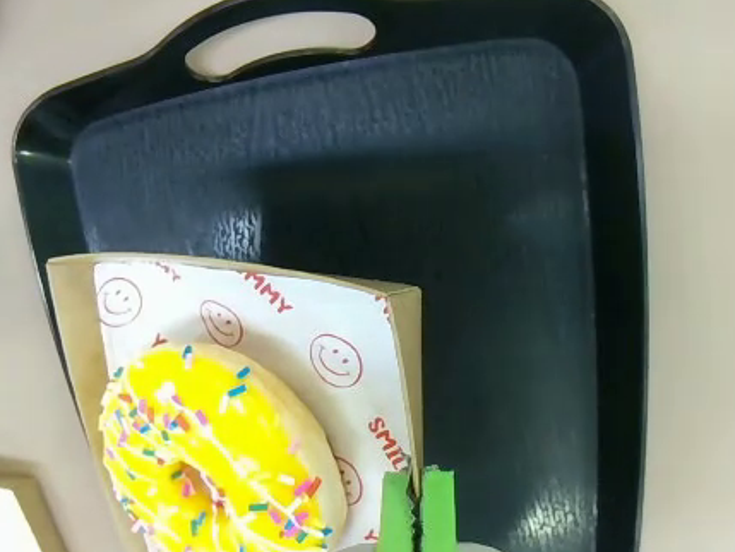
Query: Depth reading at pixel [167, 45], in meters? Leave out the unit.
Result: 0.243
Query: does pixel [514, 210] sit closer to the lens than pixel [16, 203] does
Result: Yes
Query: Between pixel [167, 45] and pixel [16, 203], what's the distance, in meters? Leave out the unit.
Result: 0.142
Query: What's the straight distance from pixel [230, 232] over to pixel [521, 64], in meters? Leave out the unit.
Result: 0.152
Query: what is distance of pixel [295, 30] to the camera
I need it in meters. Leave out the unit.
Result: 0.258
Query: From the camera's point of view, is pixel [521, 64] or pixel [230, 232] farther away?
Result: pixel [230, 232]
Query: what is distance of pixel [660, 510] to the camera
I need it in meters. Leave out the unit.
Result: 0.294
